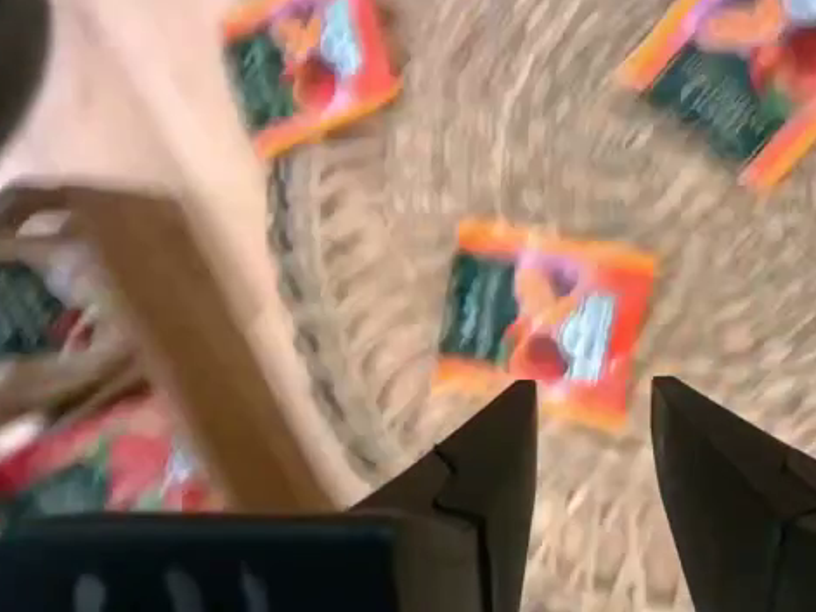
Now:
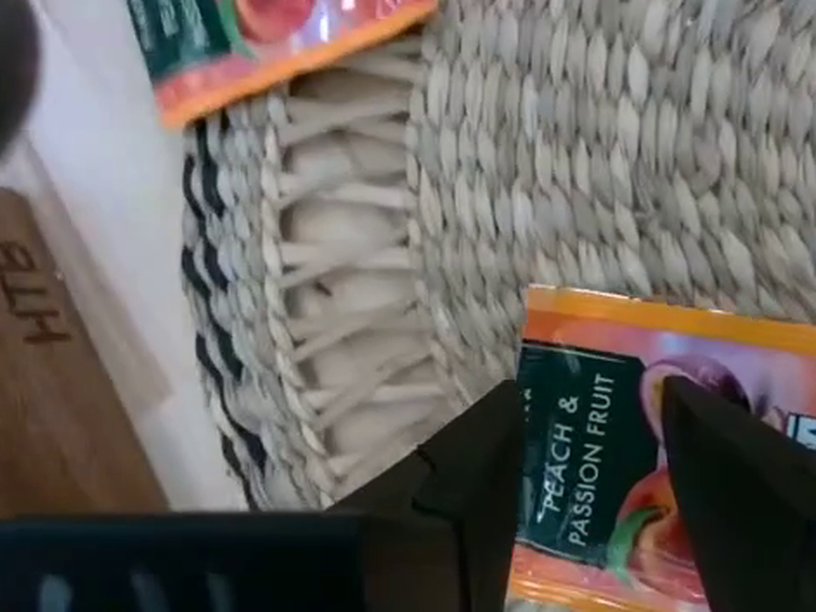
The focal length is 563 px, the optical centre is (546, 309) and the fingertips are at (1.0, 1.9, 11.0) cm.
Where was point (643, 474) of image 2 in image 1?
[512, 321]
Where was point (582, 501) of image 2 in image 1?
[483, 334]
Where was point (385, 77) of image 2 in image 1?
[372, 136]
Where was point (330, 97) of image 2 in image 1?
[344, 147]
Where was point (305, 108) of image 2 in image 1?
[331, 152]
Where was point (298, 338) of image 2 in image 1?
[332, 277]
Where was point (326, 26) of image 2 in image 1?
[342, 105]
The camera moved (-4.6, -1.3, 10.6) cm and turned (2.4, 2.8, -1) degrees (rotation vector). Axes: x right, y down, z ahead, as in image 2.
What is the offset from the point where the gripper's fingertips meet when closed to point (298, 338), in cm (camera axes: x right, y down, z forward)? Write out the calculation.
Match in image 1: (332, 277)
Lens distortion: small
Without the rotation = (332, 277) rotated by (-2.4, -2.8, 1) degrees = (301, 296)
Parallax in y = 296 − 338 = -42 px
Pixels from centre = 296 − 309 = -13 px
Depth = (focal length × move down − pixels from centre × move ahead) / parallax = (563 × (-1.3) − (-13) × 10.6) / (-42) = (-731.9 − (-137.8)) / (-42) = -594.1 / (-42) = 14.1 cm
Right of the camera = (x − centre x) × depth / focal length = (298 − 546) × 14.1 / 563 = -6.2 cm
Down from the camera = (y − centre y) × depth / focal length = (338 − 309) × 14.1 / 563 = 0.7 cm
Offset = (right, down, depth) − fingertips = (-6.2, 0.7, 14.1) − (1.0, 1.9, 11.0) = (-7.2, -1.2, 3.1) cm
Would the fingertips close on that exact spot? no
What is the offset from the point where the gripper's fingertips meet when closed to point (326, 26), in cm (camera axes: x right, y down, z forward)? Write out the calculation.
Match in image 1: (342, 105)
Lens distortion: small
Without the rotation = (342, 105) rotated by (-2.4, -2.8, 1) degrees = (317, 124)
Parallax in y = 124 − 26 = 98 px
Pixels from centre = 124 − 309 = -185 px
Depth = (focal length × move down − pixels from centre × move ahead) / parallax = (563 × (-1.3) − (-185) × 10.6) / 98 = (-731.9 − (-1961)) / 98 = 1229.1 / 98 = 12.5 cm
Right of the camera = (x − centre x) × depth / focal length = (326 − 546) × 12.5 / 563 = -4.9 cm
Down from the camera = (y − centre y) × depth / focal length = (26 − 309) × 12.5 / 563 = -6.3 cm
Offset = (right, down, depth) − fingertips = (-4.9, -6.3, 12.5) − (1.0, 1.9, 11.0) = (-5.9, -8.2, 1.5) cm
Would the fingertips close on that exact spot? no
